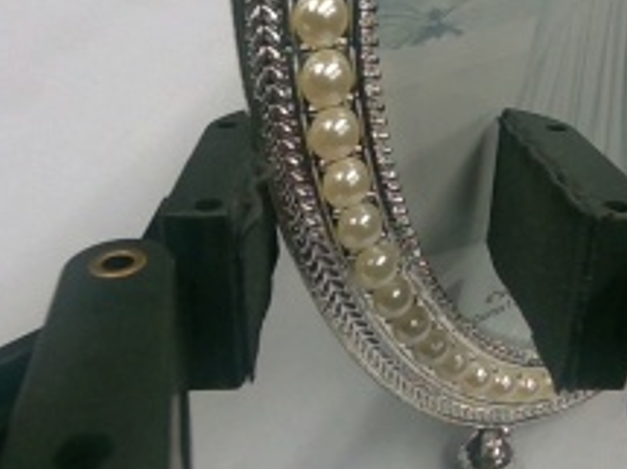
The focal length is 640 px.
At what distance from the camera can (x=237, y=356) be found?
82 mm

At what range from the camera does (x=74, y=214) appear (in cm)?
18.1

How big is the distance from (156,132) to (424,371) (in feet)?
0.433

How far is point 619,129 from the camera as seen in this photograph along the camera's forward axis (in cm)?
12.7

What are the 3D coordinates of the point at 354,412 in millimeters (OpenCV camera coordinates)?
(10, 41, 150)

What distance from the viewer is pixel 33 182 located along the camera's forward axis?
0.615ft

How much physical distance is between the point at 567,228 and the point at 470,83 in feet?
0.109

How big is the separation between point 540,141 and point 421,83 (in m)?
0.020

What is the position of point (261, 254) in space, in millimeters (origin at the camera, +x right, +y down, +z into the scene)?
(-7, 3, 86)

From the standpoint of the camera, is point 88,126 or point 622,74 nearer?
point 622,74

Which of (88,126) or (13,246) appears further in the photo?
(88,126)

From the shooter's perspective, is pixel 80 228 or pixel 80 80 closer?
pixel 80 228

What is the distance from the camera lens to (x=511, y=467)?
14.3 centimetres

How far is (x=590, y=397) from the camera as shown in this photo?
153 millimetres

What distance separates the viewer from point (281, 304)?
167 millimetres

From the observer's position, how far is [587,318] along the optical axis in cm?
7.7

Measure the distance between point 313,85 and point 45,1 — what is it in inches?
8.01

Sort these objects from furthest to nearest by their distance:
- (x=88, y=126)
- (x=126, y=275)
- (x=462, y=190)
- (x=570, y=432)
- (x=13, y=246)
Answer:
(x=88, y=126) > (x=13, y=246) > (x=570, y=432) > (x=462, y=190) > (x=126, y=275)

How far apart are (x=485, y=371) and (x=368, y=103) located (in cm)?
5.2

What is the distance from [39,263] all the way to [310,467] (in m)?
0.088

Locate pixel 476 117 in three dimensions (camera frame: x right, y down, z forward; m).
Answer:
(0.027, -0.020, 0.104)

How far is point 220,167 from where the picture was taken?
0.089 m

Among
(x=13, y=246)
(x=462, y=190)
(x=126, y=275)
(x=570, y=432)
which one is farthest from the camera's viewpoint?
(x=13, y=246)
